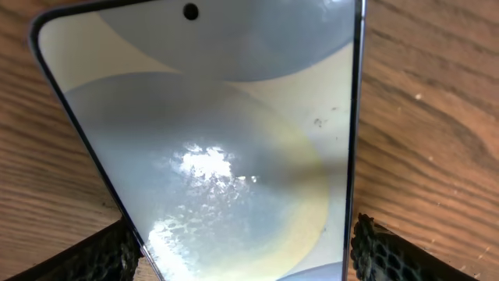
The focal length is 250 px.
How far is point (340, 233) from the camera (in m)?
0.10
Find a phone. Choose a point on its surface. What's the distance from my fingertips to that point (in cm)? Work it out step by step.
Where the fingertips would meet: pixel (247, 230), depth ≈ 9.5 cm
Phone: pixel (207, 86), depth ≈ 6.7 cm
Forward = object depth - fingertip depth = 6.7 - 9.5 = -2.8 cm
Right of the fingertips ≈ -1.0 cm
Down from the fingertips ≈ -4.8 cm
Straight-line distance = √(forward² + right² + down²) = √((-2.8)² + (-1.0)² + (-4.8)²) = 5.6 cm
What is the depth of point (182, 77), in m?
0.07
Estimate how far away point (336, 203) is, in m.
0.09
